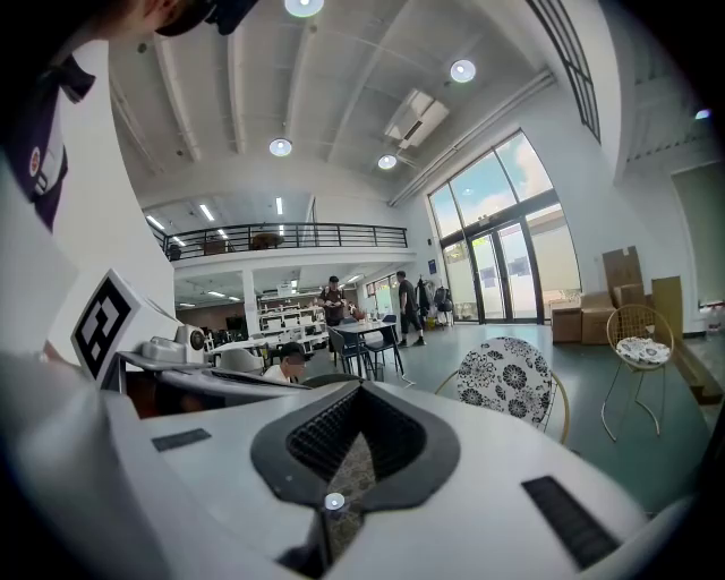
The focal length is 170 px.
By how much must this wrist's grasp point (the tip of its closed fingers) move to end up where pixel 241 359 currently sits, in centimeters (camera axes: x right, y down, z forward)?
(-115.4, 55.6, 128.2)

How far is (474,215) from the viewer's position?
364.3cm

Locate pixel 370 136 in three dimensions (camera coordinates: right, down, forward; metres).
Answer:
(0.215, -4.212, 3.535)

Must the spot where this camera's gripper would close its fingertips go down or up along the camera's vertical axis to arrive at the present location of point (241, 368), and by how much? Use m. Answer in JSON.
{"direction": "down", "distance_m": 0.645}

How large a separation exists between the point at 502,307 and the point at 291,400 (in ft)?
15.111

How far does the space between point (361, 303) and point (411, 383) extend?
4370 millimetres

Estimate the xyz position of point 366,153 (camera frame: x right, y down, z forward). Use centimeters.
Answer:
(10.3, -408.5, 405.7)

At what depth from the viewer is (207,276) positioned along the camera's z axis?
3.467 metres

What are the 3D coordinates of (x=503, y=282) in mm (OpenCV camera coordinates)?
(3211, -312, 3257)

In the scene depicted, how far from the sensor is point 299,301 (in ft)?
14.572

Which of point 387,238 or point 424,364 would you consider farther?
point 387,238

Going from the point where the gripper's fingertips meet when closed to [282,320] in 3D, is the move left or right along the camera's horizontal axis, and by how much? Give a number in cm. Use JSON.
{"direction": "left", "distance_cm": 194.7}

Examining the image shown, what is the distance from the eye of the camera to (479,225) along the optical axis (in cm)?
356.7

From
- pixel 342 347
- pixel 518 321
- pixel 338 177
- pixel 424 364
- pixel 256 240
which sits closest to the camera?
pixel 342 347

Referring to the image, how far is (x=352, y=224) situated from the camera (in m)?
4.672

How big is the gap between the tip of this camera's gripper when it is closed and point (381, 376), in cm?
221.4

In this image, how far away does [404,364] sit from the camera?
98.39 inches

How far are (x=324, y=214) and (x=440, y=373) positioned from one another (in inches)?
182.10

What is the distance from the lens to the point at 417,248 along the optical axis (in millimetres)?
5162

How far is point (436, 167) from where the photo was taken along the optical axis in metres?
3.816

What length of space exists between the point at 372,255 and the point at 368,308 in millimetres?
1993

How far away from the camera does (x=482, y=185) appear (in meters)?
3.256

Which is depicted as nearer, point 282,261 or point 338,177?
point 282,261

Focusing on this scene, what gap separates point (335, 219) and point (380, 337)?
3622mm

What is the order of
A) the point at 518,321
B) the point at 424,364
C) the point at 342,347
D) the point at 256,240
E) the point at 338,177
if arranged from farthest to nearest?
the point at 338,177
the point at 256,240
the point at 518,321
the point at 424,364
the point at 342,347

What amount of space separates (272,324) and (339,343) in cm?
248.3

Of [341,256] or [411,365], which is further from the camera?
[341,256]
